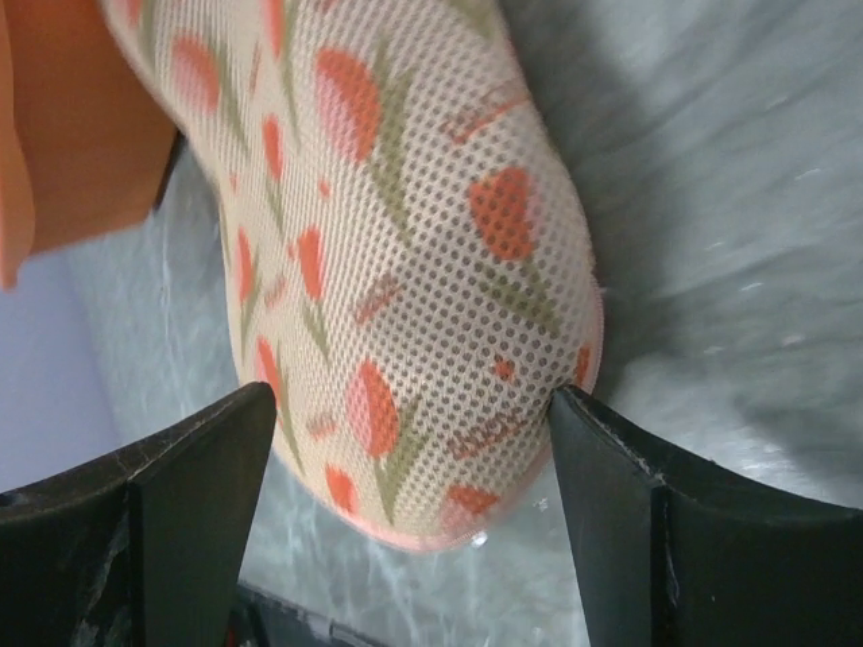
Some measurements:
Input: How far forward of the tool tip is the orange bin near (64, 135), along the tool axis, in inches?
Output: That'd be 7.2 inches.
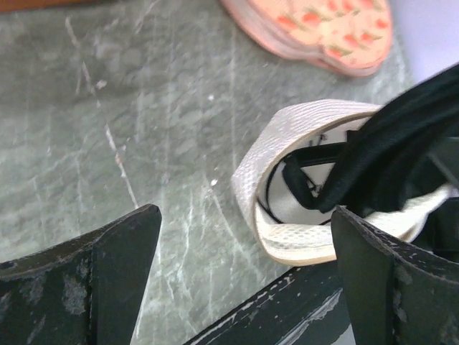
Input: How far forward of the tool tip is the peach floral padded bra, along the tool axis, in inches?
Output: That'd be 13.9 inches.
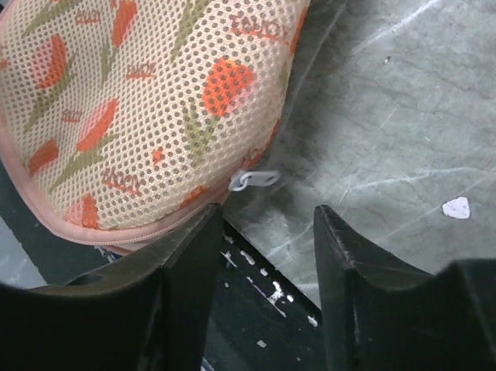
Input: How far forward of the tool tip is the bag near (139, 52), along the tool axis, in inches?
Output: That'd be 2.0 inches.
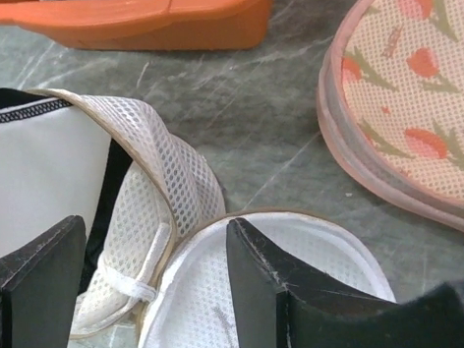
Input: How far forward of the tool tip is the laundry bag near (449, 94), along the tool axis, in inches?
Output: That'd be 5.5 inches.
